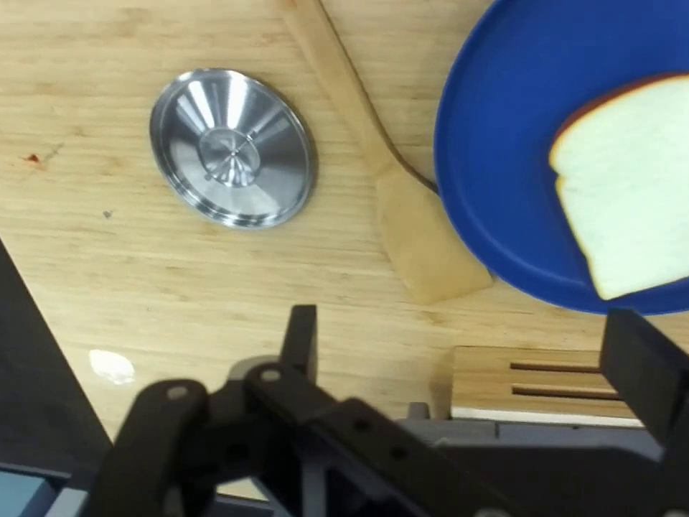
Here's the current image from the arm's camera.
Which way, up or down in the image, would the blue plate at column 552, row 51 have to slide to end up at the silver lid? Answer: down
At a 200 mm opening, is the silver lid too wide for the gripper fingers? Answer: nope
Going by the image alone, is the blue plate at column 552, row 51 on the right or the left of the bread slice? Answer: left
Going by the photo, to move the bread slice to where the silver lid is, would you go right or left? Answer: left
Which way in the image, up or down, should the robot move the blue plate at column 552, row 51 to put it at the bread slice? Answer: down
